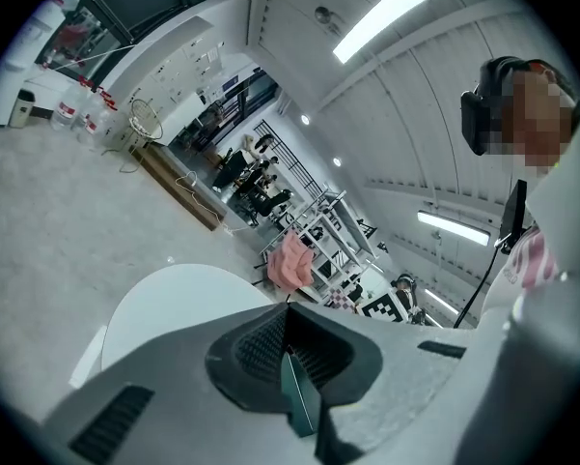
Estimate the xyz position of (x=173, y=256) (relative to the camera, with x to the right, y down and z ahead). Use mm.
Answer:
(-1051, 220, 1098)

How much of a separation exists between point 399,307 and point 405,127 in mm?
2459

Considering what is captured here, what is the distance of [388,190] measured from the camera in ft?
8.36

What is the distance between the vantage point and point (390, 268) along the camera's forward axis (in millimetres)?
4756

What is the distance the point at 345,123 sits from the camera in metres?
2.30

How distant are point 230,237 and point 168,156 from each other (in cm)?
188.8

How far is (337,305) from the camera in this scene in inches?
73.18

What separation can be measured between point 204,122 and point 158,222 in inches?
136.57

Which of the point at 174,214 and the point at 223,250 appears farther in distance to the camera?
the point at 223,250

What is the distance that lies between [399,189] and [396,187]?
0.12m

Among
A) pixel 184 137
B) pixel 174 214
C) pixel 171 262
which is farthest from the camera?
pixel 184 137

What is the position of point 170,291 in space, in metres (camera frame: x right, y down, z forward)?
(-0.222, 0.110, 0.215)

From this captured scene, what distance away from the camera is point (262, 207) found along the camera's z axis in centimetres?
304.6

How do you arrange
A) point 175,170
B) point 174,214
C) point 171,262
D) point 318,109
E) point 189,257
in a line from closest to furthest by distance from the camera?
point 171,262 < point 189,257 < point 174,214 < point 175,170 < point 318,109

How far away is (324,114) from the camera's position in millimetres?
2449

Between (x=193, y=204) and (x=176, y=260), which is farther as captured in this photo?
(x=193, y=204)

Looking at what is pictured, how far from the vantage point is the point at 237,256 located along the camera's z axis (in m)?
2.16

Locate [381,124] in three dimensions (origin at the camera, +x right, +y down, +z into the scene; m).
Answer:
(1.416, -1.657, 1.734)

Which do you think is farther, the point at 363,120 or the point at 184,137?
the point at 184,137

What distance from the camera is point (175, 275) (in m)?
0.25

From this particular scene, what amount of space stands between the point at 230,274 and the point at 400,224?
418.5 centimetres

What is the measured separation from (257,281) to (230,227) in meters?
1.24

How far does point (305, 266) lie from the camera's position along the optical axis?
2319 millimetres
